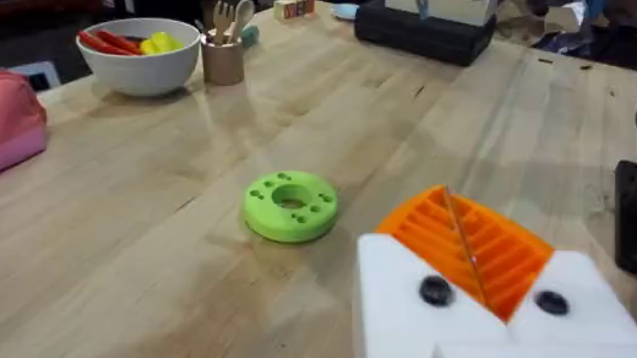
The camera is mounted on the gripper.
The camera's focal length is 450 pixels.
> Compare point <126, 1> with point <369, 28>: which one is closer to the camera?
Point <369, 28>.
> Can you tell if point <611, 180> is closer to the camera than point <109, 265>?
No.
> How far from the camera would you say point <92, 313> is (centimeters)? Round it.
About 33 cm.
> Is point <338, 144> in excess of 100 cm from the lens?
No.
> What's the z-distance of point <593, 74> from the camera (centimeters)? Round it.
About 79 cm.
